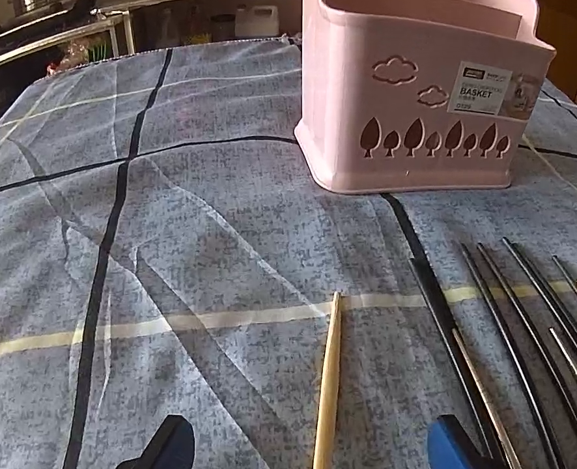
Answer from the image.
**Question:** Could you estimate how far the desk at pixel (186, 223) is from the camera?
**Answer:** It's roughly 213 millimetres from the lens.

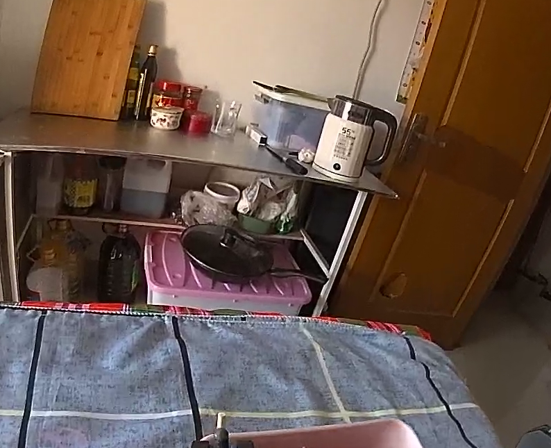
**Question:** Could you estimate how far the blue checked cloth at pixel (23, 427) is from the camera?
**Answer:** It's roughly 296 millimetres from the lens.

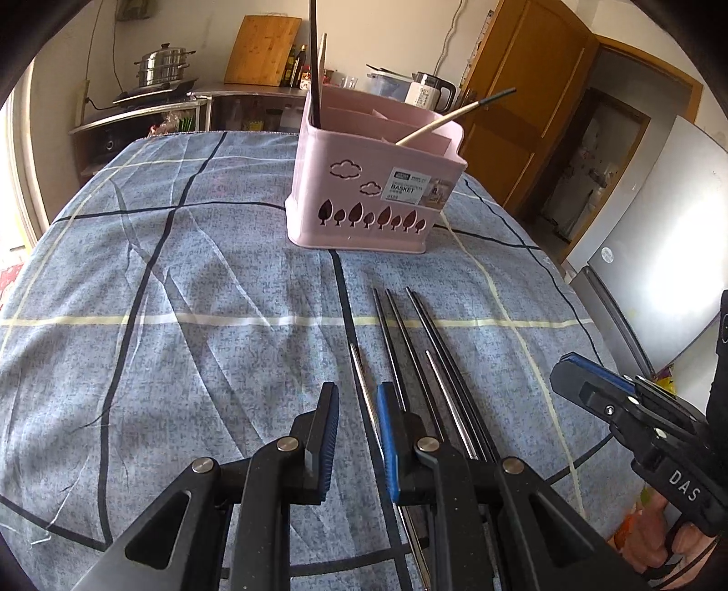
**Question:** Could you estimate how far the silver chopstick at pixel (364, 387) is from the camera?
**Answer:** It's roughly 173 millimetres from the lens.

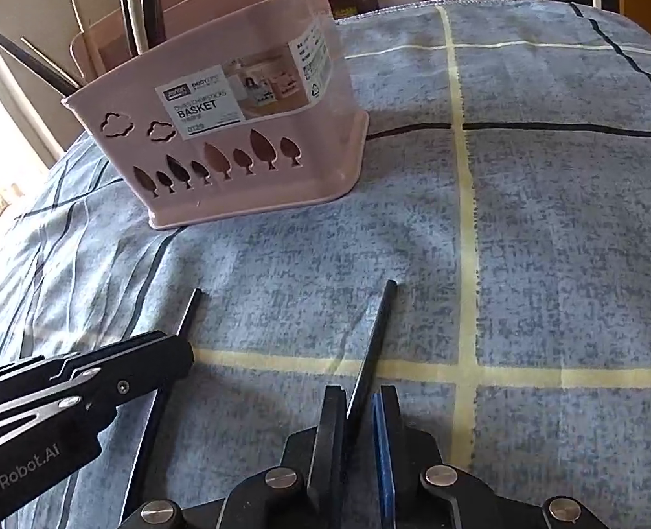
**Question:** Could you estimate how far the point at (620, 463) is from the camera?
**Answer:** It's roughly 85 millimetres from the lens.

